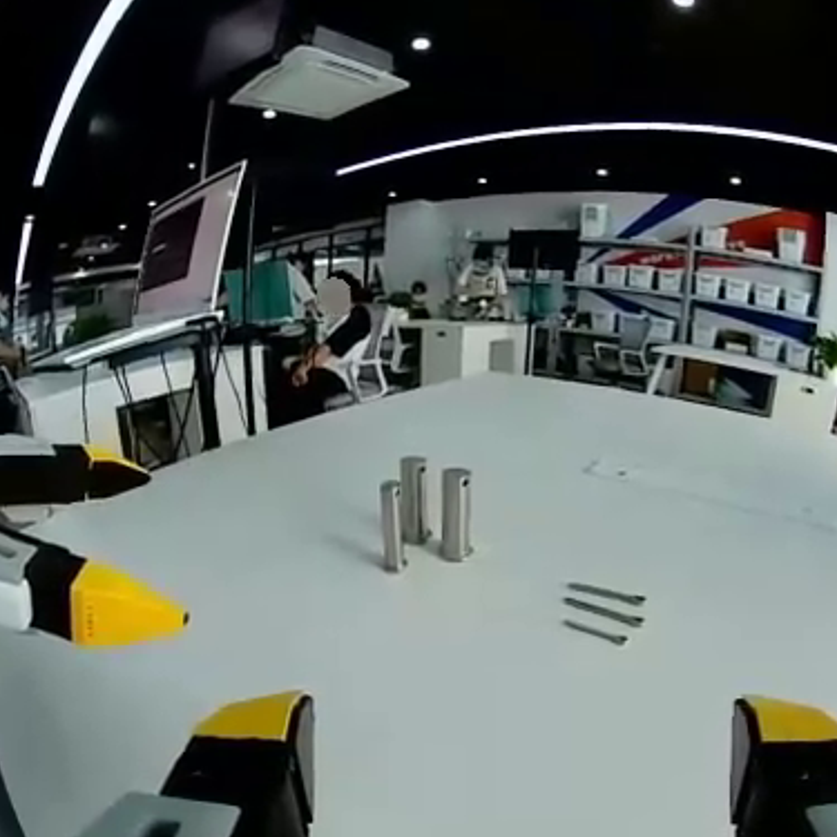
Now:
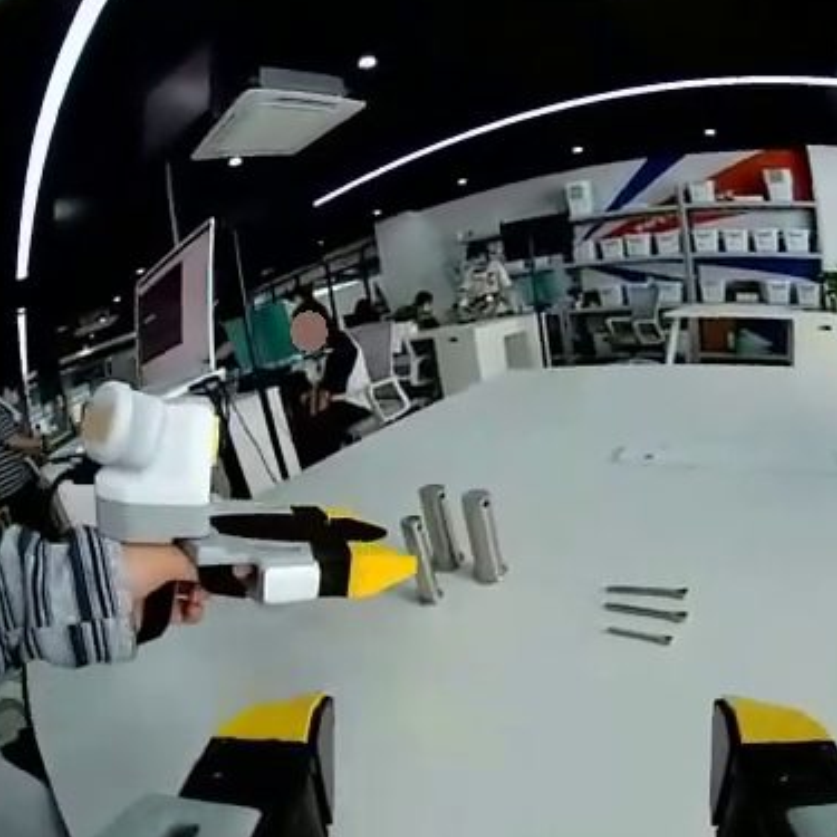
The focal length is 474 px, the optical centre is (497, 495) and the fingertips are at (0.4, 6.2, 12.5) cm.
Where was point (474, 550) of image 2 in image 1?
[444, 527]
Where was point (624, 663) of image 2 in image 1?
[579, 658]
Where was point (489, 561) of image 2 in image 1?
[457, 540]
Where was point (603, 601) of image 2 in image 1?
[563, 595]
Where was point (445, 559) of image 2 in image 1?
[413, 532]
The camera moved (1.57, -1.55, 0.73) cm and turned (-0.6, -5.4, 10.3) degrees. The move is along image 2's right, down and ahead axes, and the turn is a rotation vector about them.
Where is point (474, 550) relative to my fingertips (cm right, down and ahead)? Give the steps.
Same point in image 1: (444, 527)
Lens distortion: small
Corrected for the turn = (444, 527) rotated by (0.6, 5.4, -10.3) degrees = (495, 527)
Disparity in y = 527 - 550 = -23 px
Pixels from centre = 527 - 495 = 32 px
Depth = (focal length * move down - pixels from centre * move ahead) / disparity = (474 * (-1.55) - 32 * 0.73) / (-23) = (-734.7 - 23.36) / (-23) = -758.06 / (-23) = 33.0 cm
Right of the camera = (x - centre x) * depth / focal length = (474 - 497) * 33.0 / 474 = -1.6 cm
Down from the camera = (y - centre y) * depth / focal length = (550 - 495) * 33.0 / 474 = 3.8 cm
From the fingertips = (right, down, depth) - fingertips = (-1.6, 3.8, 33.0) - (0.4, 6.2, 12.5) = (-2.0, -2.4, 20.5) cm
Is that point where the fingertips would close? no
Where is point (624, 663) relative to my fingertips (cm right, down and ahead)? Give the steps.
Same point in image 1: (579, 658)
Lens distortion: too large to triangulate
Depth: about 23.7 cm
Right of the camera: about 6.8 cm
Down from the camera: about 9.1 cm
From the fingertips = (right, down, depth) - fingertips = (6.8, 9.1, 23.7) - (0.4, 6.2, 12.5) = (6.4, 2.9, 11.2) cm
Is that point where the fingertips would close? no
